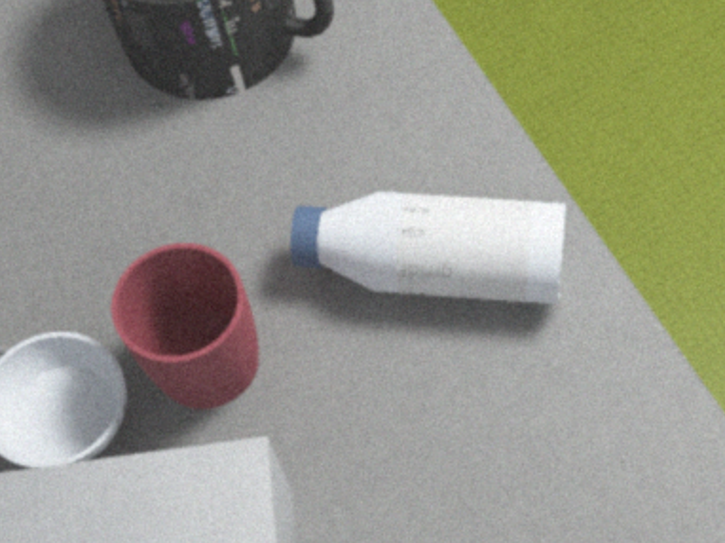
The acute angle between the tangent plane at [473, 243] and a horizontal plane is 24°.
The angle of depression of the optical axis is 61°.
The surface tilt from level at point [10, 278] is 0°.
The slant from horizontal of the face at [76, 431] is 0°.
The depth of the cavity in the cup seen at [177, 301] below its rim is 6.0 cm.
